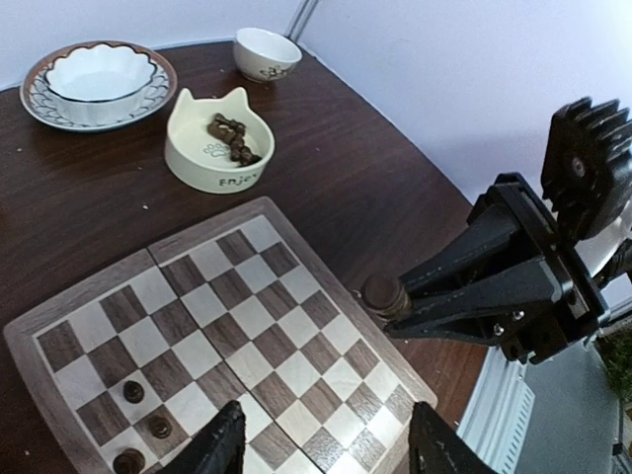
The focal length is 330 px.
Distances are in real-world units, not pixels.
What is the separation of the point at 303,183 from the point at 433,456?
0.384 meters

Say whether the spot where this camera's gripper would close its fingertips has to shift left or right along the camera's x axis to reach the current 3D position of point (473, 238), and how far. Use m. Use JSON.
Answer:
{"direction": "right", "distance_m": 0.069}

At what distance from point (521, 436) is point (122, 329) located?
0.500m

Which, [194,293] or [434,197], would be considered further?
[434,197]

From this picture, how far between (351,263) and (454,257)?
24.6cm

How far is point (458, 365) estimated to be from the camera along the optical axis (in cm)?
38.2

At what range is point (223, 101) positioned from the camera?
0.379 metres

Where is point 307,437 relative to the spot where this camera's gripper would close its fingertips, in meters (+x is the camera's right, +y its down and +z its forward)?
(-0.015, 0.099, 0.142)

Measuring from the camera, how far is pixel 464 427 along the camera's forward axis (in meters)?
0.335

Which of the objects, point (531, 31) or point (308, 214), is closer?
point (308, 214)

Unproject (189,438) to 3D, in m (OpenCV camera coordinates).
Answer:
(-0.096, 0.136, 0.196)

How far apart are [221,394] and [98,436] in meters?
0.100

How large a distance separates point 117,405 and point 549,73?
0.756 metres

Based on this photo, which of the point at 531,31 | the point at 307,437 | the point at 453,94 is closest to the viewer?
the point at 307,437

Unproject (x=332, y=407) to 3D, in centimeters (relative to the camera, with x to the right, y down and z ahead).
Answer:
(0.6, 13.6, 25.9)

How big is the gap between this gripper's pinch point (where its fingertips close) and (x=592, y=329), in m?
0.128

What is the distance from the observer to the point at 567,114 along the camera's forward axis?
0.293ft

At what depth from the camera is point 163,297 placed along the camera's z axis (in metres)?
0.242

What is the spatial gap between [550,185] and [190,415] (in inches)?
10.26

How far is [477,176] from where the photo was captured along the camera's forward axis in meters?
0.645

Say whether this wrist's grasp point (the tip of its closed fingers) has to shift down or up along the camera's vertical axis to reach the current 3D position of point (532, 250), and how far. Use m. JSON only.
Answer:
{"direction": "up", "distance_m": 0.051}

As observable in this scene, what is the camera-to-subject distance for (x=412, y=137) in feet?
2.279

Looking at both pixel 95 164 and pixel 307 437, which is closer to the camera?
pixel 307 437

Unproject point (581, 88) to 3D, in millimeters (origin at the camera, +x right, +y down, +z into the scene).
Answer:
(464, -286, 431)

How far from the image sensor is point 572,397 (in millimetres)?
463

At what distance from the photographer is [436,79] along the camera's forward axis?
598mm

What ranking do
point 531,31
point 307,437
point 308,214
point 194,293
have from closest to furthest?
point 307,437 → point 194,293 → point 308,214 → point 531,31
